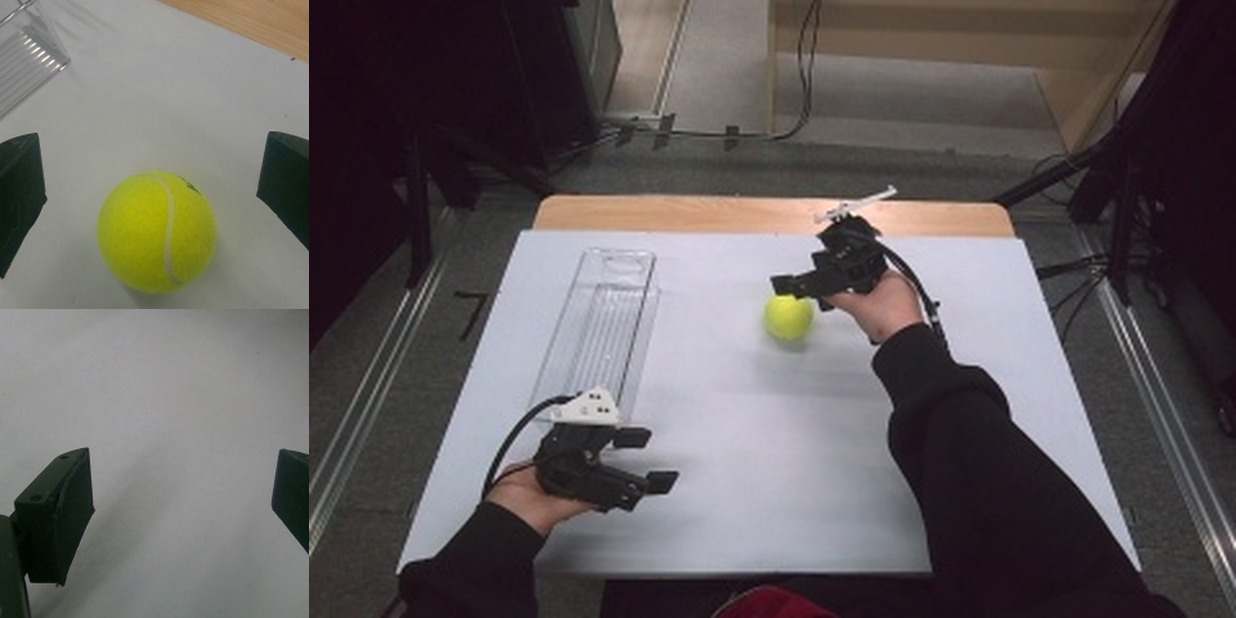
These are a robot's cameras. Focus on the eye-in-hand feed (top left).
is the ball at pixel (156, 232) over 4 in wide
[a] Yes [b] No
[b]
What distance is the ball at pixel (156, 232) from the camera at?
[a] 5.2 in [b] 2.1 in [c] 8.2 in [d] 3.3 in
[a]
